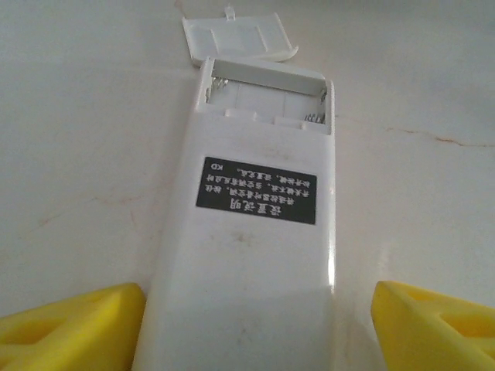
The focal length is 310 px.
Alignment to the white remote at (255, 233), two components please: lateral and vertical. Right 0 centimetres and up 2 centimetres
camera to the white remote at (255, 233) distance pls 9 centimetres
